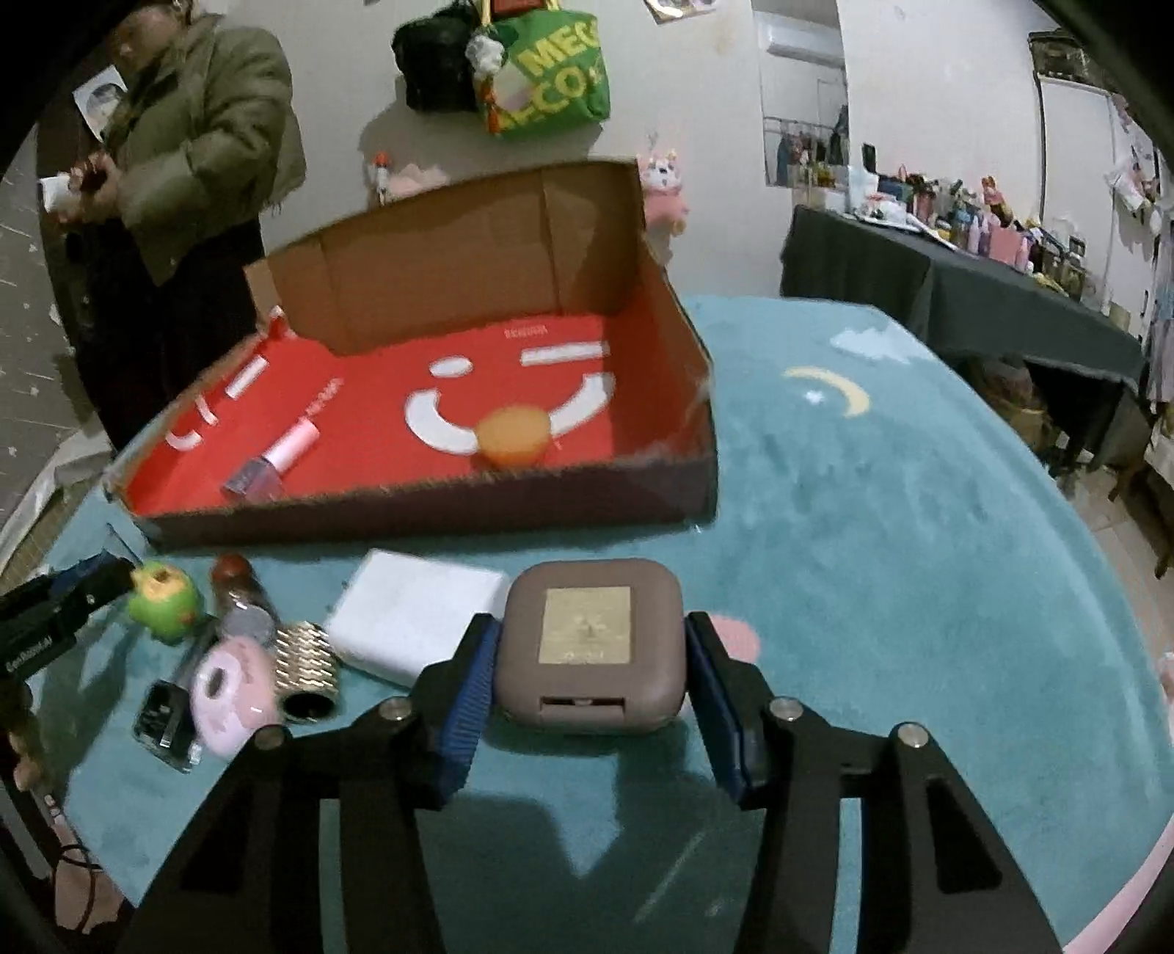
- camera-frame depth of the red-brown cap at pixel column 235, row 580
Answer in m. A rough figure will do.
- Around 0.15 metres
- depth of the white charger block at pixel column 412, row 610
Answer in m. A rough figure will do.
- Around 0.14 metres
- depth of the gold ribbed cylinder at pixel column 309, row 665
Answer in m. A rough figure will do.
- Around 0.13 metres
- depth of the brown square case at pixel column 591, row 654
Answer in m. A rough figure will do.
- Around 0.10 metres
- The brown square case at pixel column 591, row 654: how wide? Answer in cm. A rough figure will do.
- Around 5 centimetres
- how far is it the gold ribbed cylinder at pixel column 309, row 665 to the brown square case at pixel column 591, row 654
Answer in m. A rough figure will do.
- Around 0.10 metres
